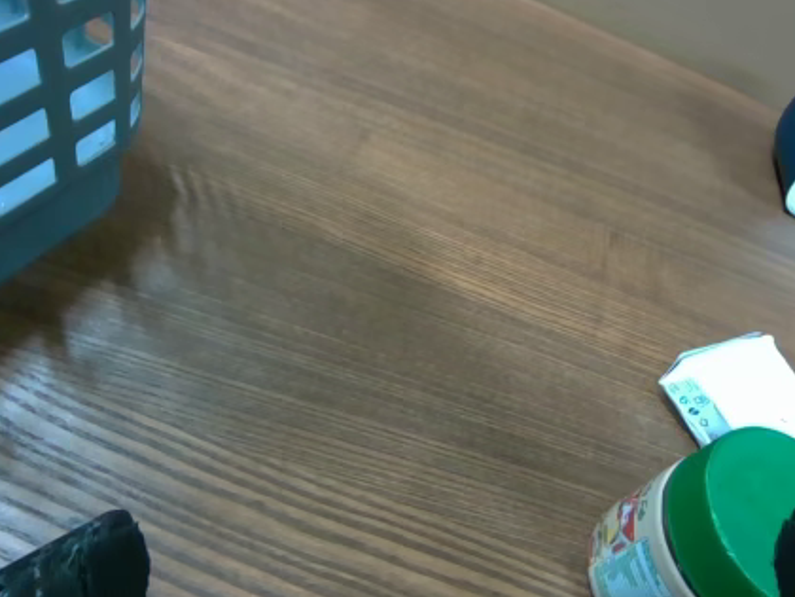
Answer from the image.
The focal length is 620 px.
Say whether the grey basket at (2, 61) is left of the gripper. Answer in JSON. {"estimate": true}
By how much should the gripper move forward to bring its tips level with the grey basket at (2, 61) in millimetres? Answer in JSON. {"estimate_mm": 120}
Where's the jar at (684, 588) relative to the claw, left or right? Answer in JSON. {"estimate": "right"}
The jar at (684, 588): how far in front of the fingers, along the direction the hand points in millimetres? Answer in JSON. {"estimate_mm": 70}
